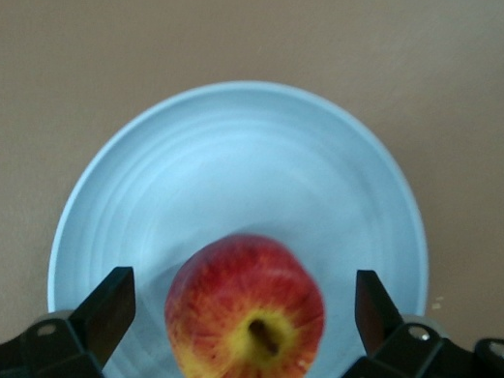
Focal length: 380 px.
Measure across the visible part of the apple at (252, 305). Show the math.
Real span: about 7.0 cm
Edge pixels: (164, 305), (323, 305)
Span in pixels = 323 - 164 = 159 px
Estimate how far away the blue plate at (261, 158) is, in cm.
20.4
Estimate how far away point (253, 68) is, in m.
0.241
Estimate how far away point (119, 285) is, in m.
0.135
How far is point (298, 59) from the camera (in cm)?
24.8
